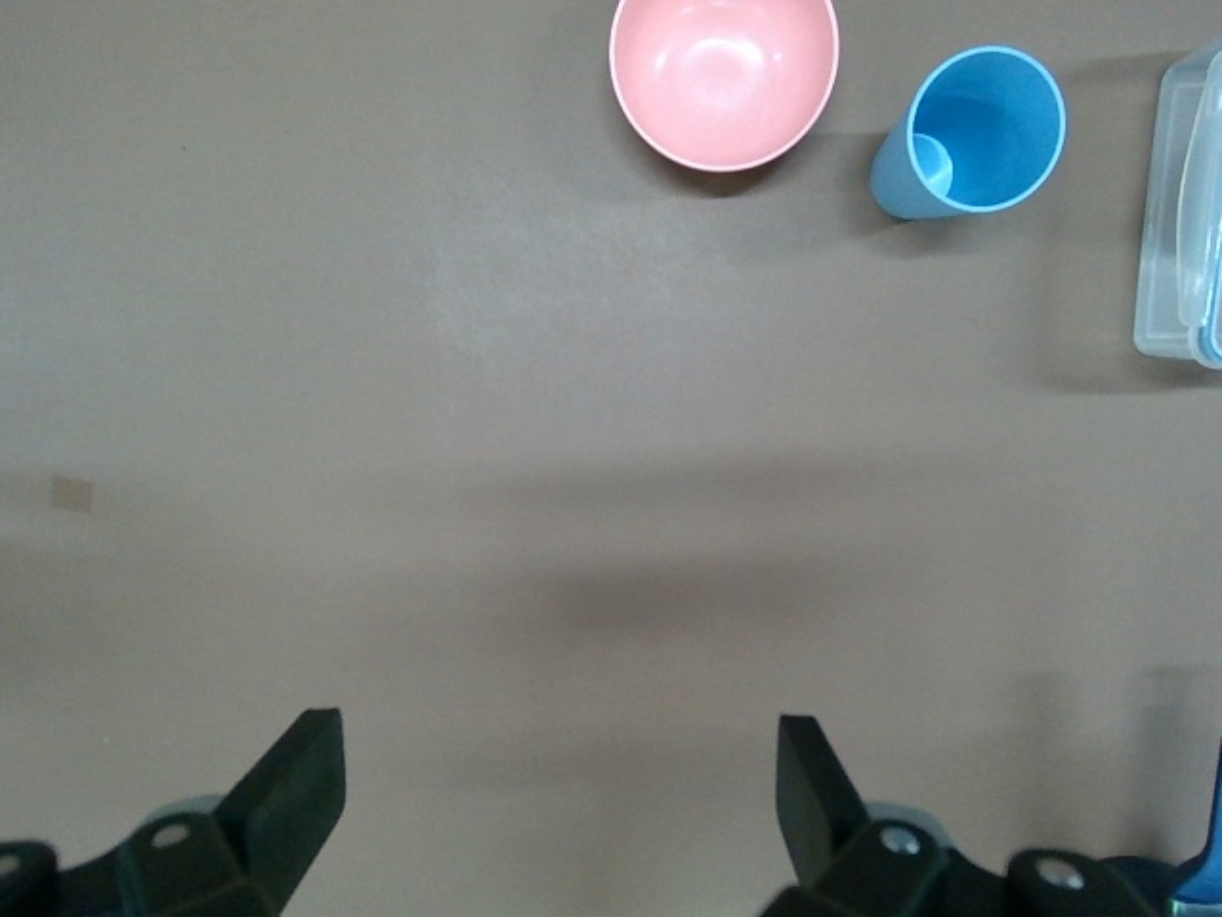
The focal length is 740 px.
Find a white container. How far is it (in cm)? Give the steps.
Location: (1177, 325)
Edges: (1178, 63), (1178, 358)
Apparent size = 358 - 63 = 295 px
Actual size ≈ 18.9 cm
Depth = focal length · actual size / apparent size = 740 · 18.9 / 295 = 47.4 cm
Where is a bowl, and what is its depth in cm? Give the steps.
Location: (722, 81)
Edges: (613, 85), (831, 85)
Apparent size = 831 - 613 = 218 px
Actual size ≈ 12.9 cm
Depth = focal length · actual size / apparent size = 740 · 12.9 / 218 = 43.8 cm
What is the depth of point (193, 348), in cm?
51.8
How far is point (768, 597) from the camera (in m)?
0.54
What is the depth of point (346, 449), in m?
0.53
